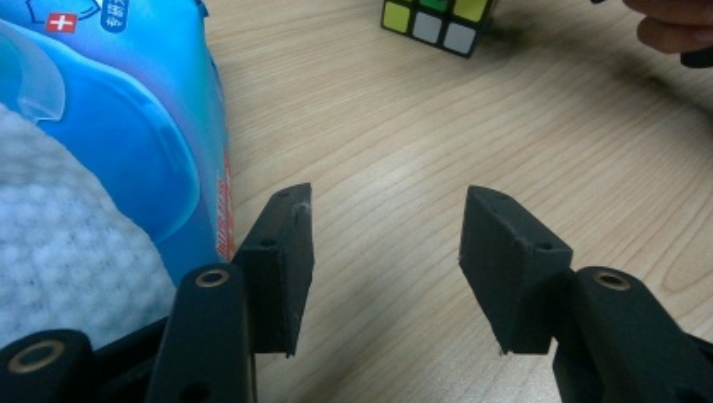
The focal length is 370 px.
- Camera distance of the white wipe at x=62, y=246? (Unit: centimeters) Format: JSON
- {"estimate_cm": 6.8}
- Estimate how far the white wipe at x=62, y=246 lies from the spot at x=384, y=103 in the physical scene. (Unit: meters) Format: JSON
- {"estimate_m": 0.147}
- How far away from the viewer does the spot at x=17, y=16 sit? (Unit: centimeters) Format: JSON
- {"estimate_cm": 9.2}
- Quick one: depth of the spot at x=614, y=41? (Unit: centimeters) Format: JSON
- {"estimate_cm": 23.2}
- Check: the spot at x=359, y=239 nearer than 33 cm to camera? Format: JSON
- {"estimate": true}
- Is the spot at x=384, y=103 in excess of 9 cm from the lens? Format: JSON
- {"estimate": true}
